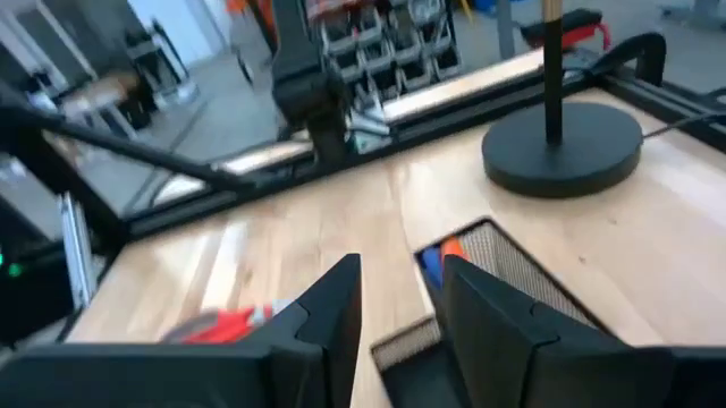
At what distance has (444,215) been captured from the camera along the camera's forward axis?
0.388 meters

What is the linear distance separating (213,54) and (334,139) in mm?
5260

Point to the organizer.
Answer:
(498, 272)

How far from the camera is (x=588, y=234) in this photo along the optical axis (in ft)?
1.028

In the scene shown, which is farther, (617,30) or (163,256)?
(617,30)

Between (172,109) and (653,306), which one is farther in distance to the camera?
(172,109)

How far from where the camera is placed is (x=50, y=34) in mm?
4140

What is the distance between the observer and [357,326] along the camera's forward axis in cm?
9.2

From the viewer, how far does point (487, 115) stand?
49.5cm

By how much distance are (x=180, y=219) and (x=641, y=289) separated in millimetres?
546

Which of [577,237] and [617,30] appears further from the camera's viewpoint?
[617,30]

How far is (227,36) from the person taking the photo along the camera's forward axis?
16.188 feet

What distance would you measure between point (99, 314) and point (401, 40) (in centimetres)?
189.8

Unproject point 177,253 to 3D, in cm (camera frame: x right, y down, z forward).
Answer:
(-25.1, 6.1, 49.7)

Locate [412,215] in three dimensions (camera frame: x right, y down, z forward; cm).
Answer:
(5.2, 0.9, 40.4)

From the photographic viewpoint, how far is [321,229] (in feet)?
1.433

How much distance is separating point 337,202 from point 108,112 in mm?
4458

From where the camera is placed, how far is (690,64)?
1.907 metres
